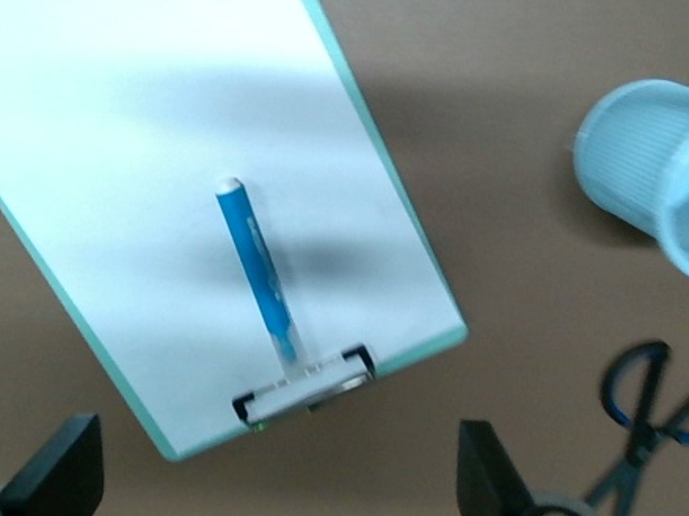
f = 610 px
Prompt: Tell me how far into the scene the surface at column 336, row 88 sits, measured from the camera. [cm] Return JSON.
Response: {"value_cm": 33.7}

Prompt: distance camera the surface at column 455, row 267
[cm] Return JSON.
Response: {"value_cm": 38.0}

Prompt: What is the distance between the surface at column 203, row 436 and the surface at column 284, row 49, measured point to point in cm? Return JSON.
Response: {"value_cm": 25.7}

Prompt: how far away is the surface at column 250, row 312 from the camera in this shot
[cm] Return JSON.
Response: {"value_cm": 38.2}

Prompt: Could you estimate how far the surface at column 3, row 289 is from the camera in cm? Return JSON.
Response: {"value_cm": 37.2}

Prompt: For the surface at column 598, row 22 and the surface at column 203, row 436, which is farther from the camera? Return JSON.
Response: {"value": "surface at column 203, row 436"}

